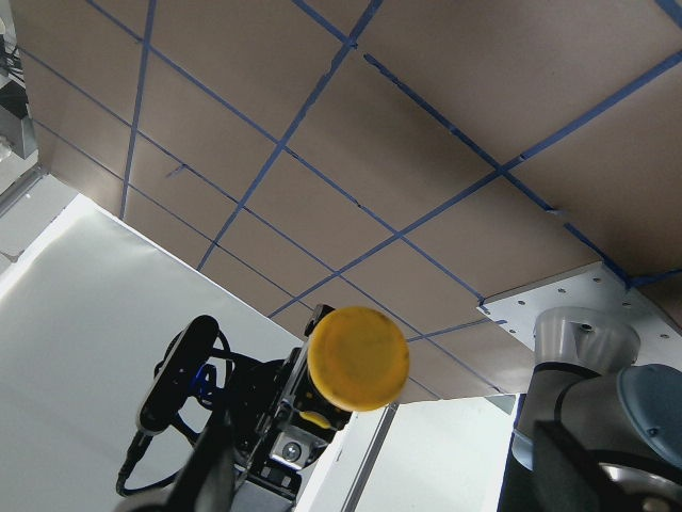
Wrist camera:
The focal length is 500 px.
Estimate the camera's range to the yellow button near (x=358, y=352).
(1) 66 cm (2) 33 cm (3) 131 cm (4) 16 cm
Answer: 4
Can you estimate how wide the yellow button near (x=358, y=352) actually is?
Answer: 3 cm
